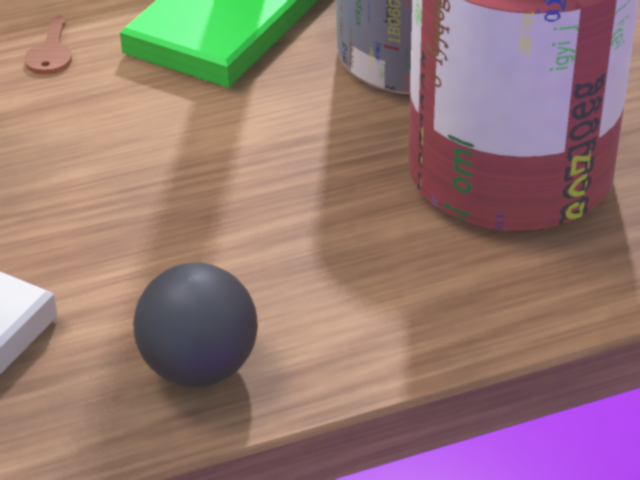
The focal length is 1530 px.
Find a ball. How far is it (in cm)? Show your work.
Pixel: (195, 324)
Opposite edges: (151, 281), (239, 368)
Span in the image = √((239 - 151)² + (368 - 281)²) = 124 px
Physical span ≈ 4.2 cm
Distance from the camera = focal length × physical span / span in the image = 1530 × 4.2 / 124 = 51.8 cm
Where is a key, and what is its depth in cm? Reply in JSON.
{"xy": [49, 52], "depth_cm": 68.5}
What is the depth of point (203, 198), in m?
0.612
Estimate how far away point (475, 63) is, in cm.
54.0
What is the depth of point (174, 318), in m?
0.507
